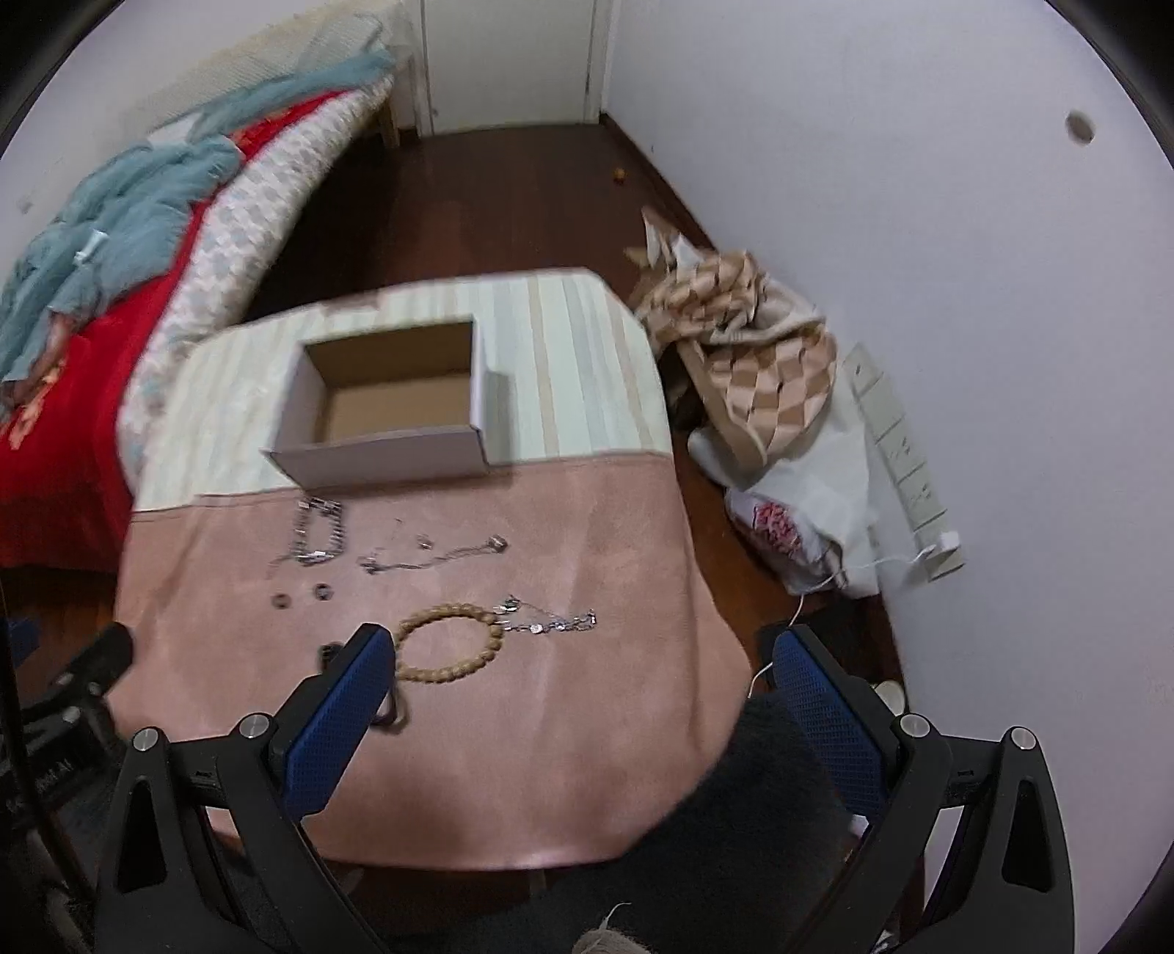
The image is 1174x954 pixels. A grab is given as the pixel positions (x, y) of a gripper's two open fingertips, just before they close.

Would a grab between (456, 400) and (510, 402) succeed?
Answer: Yes

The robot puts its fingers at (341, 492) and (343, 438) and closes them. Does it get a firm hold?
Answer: Yes

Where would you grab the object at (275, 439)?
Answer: [[311, 498], [354, 434]]

